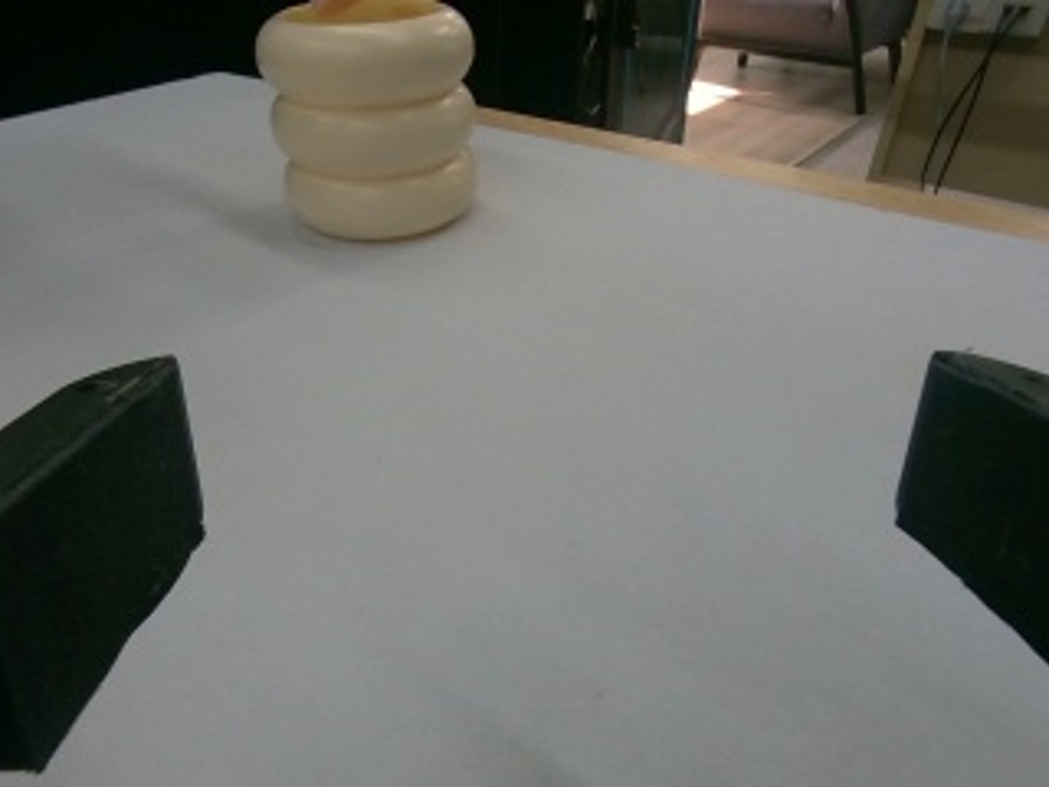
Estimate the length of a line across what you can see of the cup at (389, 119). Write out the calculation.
Actual size ≈ 9.5 cm
Opposite edges: (273, 119), (473, 119)
Size in the image = 473 − 273 = 200 px
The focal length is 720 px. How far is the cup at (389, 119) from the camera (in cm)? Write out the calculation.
Depth = focal length × actual size ÷ size in the image = 720 × 9.5 ÷ 200 = 34.2 cm
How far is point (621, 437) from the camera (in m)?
0.233
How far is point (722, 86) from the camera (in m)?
3.436
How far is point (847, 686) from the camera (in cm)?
16.0
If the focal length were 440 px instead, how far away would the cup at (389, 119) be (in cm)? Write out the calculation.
Depth = focal length × actual size ÷ size in the image = 440 × 9.5 ÷ 200 = 20.9 cm
